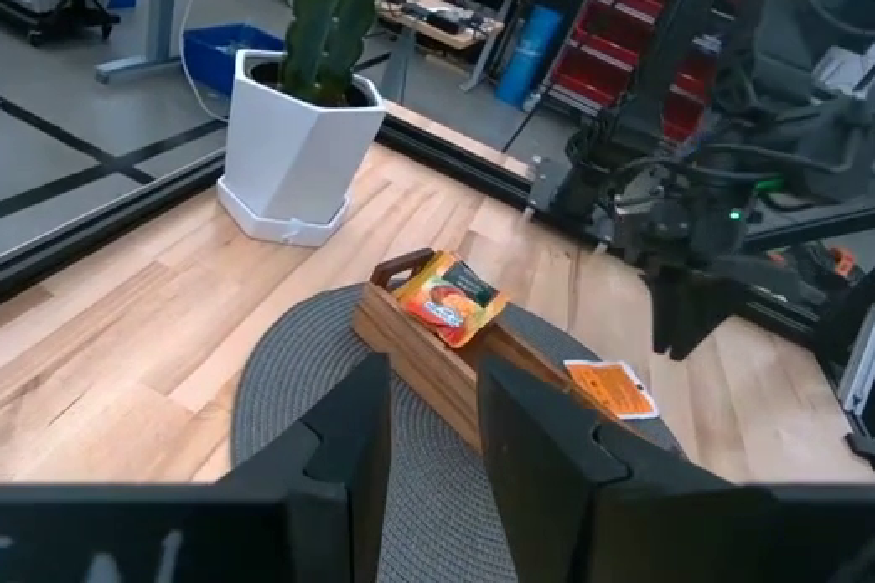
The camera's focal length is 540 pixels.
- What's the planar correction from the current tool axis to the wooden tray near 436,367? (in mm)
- The alignment correction needed for the wooden tray near 436,367 in gripper coordinates is 25 millimeters to the right and 135 millimeters down.
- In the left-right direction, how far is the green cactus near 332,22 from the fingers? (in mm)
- 53 millimeters to the left, more or less.
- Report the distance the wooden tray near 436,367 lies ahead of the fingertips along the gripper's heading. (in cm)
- 25.4 centimeters ahead.
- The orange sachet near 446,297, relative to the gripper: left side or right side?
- The answer is right.
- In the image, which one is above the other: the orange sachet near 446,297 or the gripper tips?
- In the image, the orange sachet near 446,297 is above the gripper tips.
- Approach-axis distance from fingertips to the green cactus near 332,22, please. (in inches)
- Estimated 14.5 inches.
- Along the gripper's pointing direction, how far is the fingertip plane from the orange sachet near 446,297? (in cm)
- 29.5 centimeters in the pointing direction.
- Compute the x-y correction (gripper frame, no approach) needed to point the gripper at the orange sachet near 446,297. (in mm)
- Move the gripper 35 millimeters to the right and 96 millimeters down.
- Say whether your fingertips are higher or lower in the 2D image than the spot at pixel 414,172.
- In the 2D image, the fingertips appear lower than the spot at pixel 414,172.
